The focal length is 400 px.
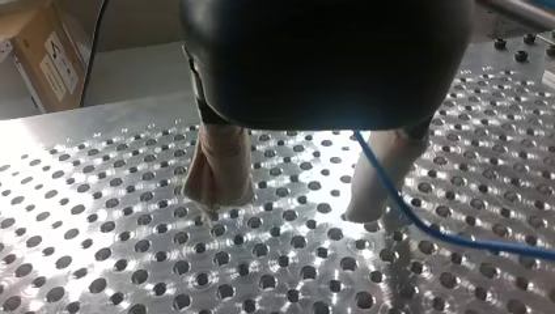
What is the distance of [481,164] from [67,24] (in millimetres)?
2237

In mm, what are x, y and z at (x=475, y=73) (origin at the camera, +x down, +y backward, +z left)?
(-79, -330, -160)

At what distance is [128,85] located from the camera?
75.75 inches

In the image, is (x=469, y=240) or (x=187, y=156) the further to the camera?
(x=187, y=156)

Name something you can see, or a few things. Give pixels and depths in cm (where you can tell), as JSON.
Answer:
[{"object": "blue cable", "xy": [419, 221]}, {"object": "perforated table", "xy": [98, 261], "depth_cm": 20.7}]

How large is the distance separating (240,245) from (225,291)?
0.027 metres

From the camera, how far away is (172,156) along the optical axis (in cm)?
27.4

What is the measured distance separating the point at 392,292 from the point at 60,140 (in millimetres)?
259

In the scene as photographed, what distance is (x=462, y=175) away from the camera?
235mm

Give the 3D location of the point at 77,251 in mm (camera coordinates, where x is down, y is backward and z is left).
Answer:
(44, -213, 109)

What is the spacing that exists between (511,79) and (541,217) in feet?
0.519

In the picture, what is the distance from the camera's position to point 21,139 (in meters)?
0.305

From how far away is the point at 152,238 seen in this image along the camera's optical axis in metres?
0.216

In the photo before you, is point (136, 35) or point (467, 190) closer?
point (467, 190)

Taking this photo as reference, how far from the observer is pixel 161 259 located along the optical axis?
0.205 metres

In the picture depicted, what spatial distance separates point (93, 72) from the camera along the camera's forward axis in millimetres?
2101

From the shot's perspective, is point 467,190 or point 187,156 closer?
point 467,190

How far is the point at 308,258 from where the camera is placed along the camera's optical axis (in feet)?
0.647
